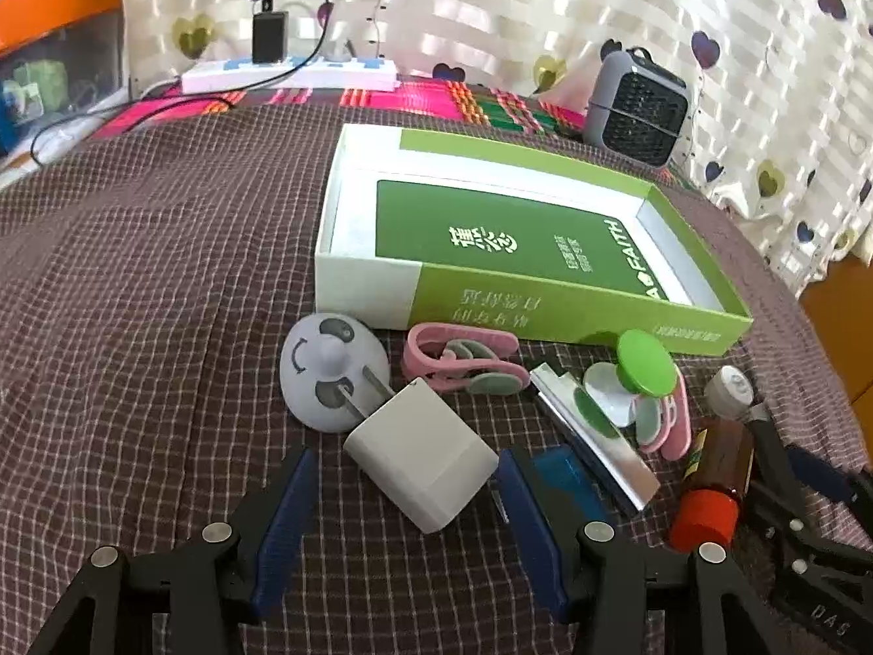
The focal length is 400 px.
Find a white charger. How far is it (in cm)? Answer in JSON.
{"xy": [415, 448], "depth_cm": 11.6}
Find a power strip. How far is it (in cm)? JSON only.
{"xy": [215, 76], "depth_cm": 34.0}
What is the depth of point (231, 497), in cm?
11.5
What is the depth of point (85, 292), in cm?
15.6
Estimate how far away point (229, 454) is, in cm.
12.4
